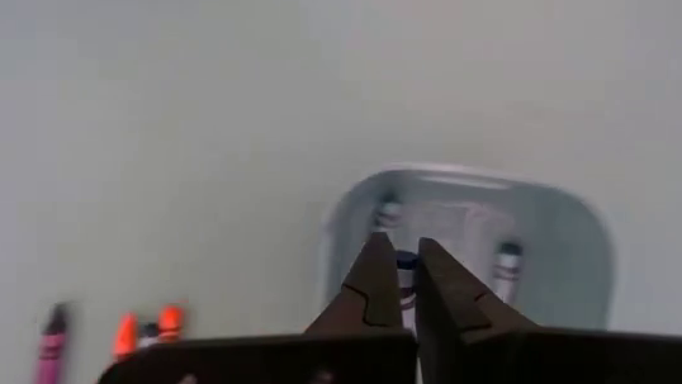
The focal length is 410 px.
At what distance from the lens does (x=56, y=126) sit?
202 millimetres

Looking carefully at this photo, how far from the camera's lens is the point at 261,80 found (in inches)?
7.76

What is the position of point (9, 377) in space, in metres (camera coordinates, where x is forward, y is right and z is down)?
(0.206, -0.158, 0.088)

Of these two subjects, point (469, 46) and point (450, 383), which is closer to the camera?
point (450, 383)

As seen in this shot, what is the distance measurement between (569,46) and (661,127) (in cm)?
6.0

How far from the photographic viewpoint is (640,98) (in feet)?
0.62

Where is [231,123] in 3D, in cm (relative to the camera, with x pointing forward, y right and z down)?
(19.8, -5.2, -3.2)

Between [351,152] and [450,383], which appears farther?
[351,152]

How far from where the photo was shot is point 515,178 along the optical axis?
0.630ft

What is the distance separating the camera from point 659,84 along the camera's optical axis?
0.616ft

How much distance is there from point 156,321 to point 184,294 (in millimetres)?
19

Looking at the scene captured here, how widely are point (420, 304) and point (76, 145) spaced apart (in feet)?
0.62

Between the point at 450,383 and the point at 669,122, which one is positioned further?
the point at 669,122

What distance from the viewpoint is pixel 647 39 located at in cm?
18.7

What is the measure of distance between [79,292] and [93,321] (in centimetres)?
1.5

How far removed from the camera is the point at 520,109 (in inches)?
7.54

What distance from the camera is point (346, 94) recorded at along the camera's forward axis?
0.20m

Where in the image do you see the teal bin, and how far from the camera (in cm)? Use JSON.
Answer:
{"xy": [596, 256], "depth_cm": 19.1}
